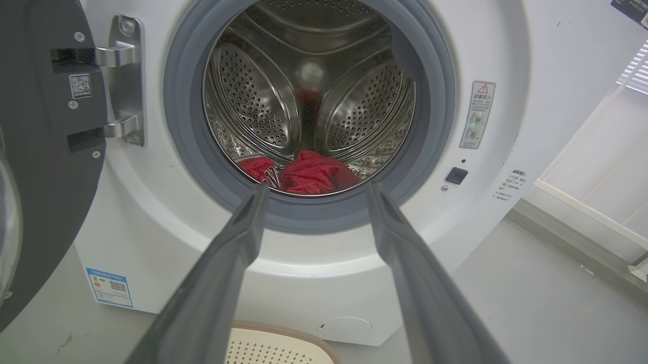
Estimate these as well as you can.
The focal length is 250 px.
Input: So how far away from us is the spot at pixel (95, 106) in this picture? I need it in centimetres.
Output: Around 22.8 centimetres.
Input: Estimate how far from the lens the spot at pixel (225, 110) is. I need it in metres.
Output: That's 0.675 metres.
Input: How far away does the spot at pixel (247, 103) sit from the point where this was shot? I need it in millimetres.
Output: Roughly 678 millimetres from the viewpoint.
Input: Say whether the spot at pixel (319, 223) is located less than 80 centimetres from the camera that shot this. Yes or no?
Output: Yes.
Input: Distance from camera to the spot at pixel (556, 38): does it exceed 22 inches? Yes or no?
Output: No.
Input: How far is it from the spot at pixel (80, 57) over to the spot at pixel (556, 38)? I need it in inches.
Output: About 17.5 inches, straight-line.
